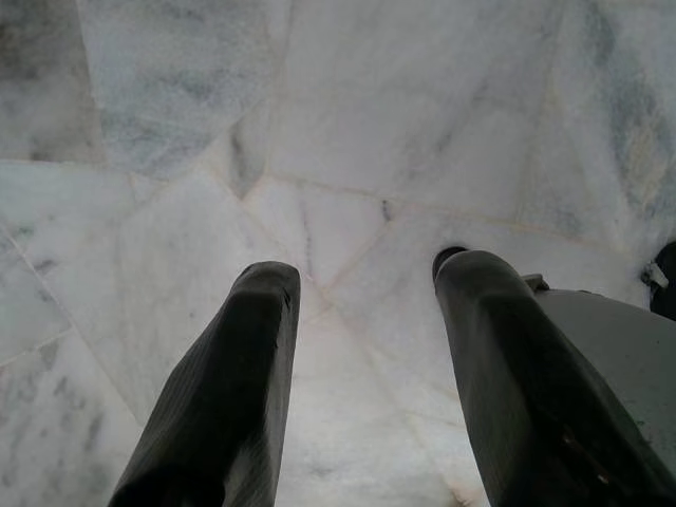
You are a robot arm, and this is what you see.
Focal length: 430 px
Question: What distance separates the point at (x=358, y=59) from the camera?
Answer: It's 24 in away.

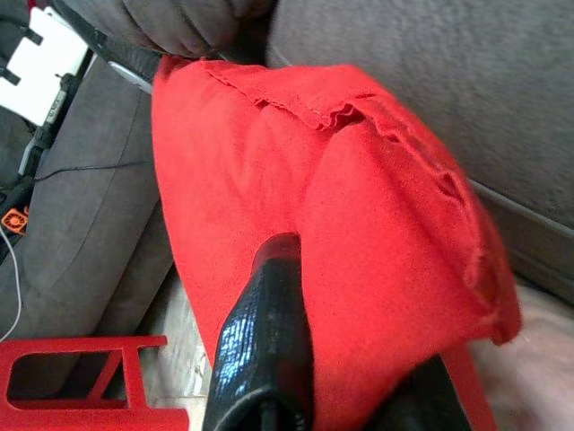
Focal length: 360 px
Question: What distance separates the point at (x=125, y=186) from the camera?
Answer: It's 33 in away.

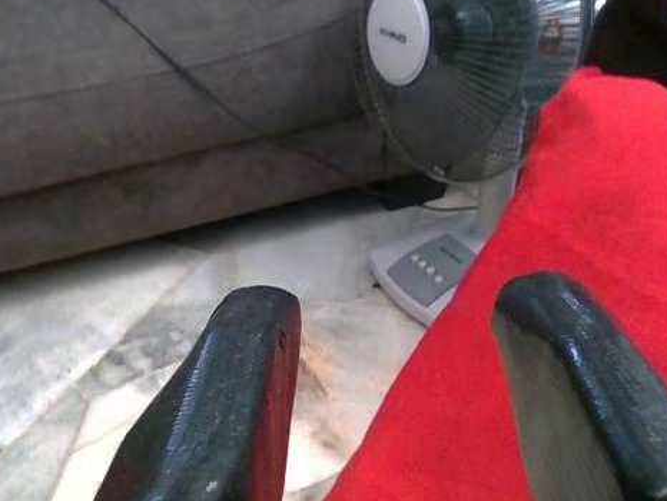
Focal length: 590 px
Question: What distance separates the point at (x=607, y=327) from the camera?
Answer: It's 3 in away.

